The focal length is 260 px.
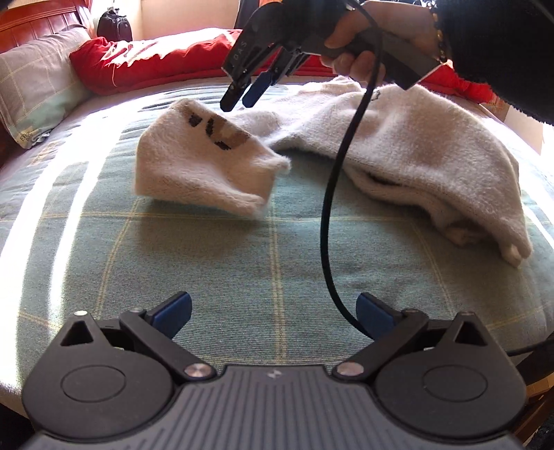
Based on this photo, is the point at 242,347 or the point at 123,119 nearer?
the point at 242,347

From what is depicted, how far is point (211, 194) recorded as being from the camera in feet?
0.79

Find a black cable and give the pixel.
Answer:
(327, 208)

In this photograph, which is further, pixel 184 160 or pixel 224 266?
pixel 184 160

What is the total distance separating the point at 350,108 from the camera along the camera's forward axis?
12.38 inches

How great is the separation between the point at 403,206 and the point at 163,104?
0.56m

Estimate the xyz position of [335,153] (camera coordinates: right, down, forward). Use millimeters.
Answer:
(75, -97, 297)

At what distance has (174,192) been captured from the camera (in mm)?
238

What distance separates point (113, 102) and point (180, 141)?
613mm

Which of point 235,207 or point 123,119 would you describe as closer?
point 235,207

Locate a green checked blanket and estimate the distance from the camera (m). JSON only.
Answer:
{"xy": [269, 249], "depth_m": 0.234}

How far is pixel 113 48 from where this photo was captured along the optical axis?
26.66 inches

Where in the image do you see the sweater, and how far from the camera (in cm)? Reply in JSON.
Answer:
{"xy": [398, 145], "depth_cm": 25.9}

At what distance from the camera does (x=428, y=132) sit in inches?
9.84

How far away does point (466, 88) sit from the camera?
73.3 centimetres

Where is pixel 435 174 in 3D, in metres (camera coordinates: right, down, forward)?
(0.169, -0.061, 0.226)

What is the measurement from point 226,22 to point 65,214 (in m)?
2.26

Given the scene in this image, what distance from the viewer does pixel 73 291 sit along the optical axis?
18.8 centimetres

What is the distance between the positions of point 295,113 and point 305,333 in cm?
37.8

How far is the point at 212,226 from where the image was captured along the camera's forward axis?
0.25 m
